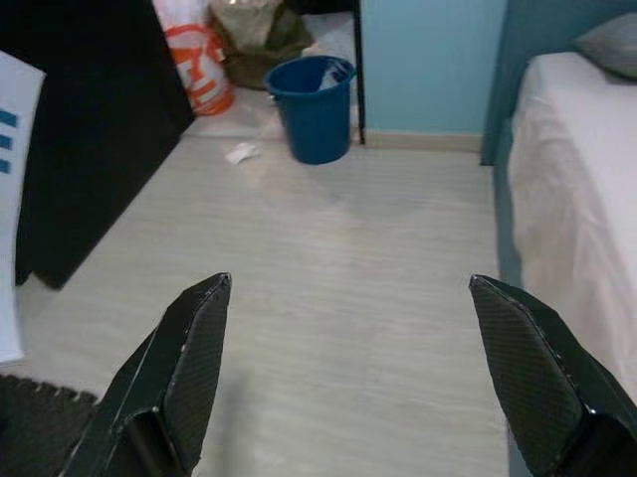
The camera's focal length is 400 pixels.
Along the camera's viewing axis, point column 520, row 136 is 35.4in out.
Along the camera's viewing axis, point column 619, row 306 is 16.2in out.
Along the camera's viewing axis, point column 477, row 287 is 4.2in out.
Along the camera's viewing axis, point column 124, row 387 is 2.7in out.
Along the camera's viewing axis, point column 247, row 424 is 31.4in out.
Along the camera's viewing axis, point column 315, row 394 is 32.6in out.
